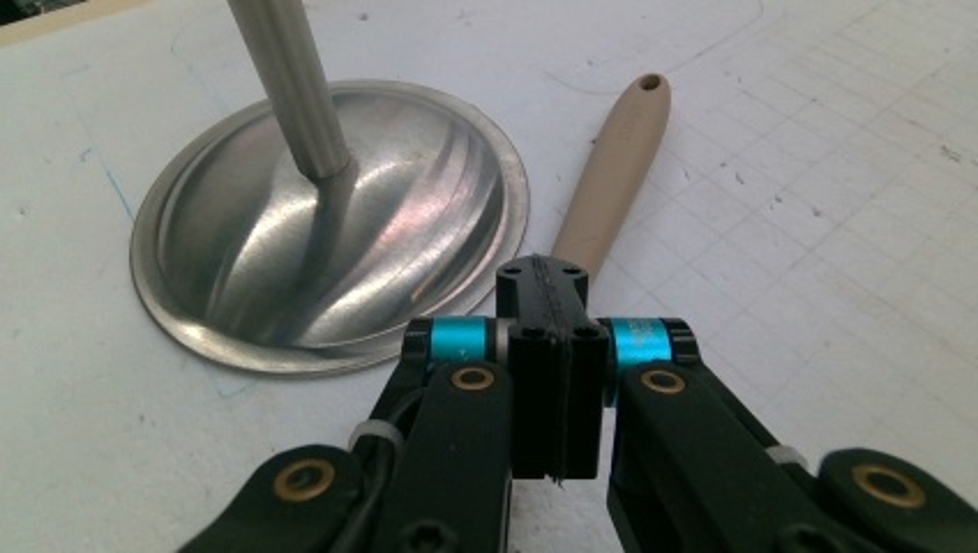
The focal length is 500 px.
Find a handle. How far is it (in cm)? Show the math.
Pixel: (630, 139)
Endpoints: (590, 160), (640, 183)
Size in the image = √((640 - 590)² + (183 - 160)²) = 55 px
True size ≈ 2.0 cm
Distance from the camera = focal length × true size / size in the image = 500 × 2.0 / 55 = 18.2 cm
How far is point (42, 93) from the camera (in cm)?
23.8
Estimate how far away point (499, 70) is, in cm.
24.3
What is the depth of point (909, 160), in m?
0.205
